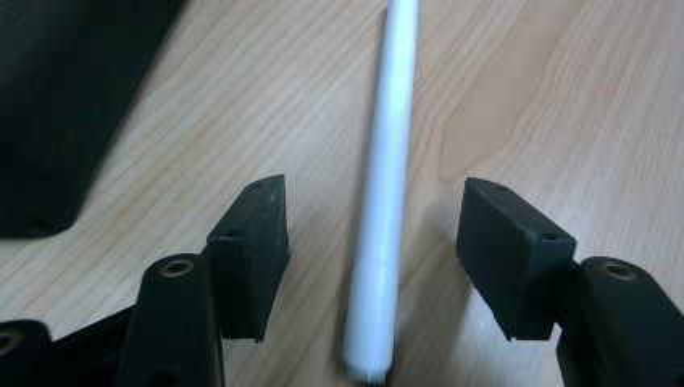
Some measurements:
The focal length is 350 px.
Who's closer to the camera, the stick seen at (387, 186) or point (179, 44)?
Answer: The stick seen at (387, 186)
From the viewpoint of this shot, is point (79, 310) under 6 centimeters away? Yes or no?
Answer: No
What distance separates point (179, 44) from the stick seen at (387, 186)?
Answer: About 10.7 centimeters
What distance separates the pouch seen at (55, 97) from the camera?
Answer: About 9.3 centimeters
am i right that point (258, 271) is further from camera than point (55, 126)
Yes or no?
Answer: No
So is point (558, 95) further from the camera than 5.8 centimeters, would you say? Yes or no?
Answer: Yes
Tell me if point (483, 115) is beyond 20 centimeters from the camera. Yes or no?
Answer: No
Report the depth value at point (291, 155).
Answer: About 12.1 centimeters
